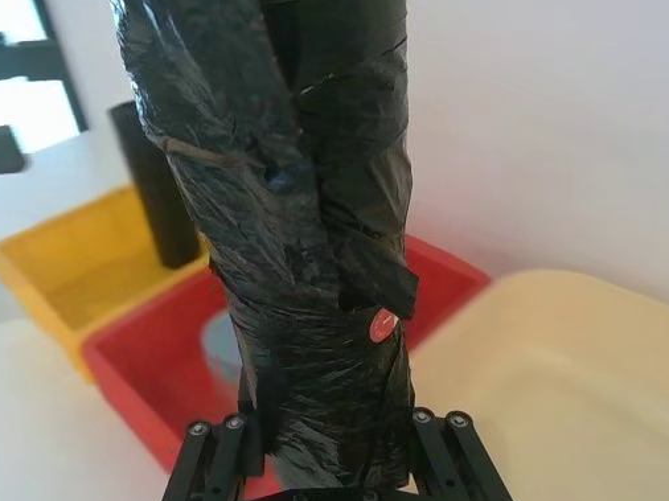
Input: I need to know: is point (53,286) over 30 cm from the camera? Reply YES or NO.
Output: YES
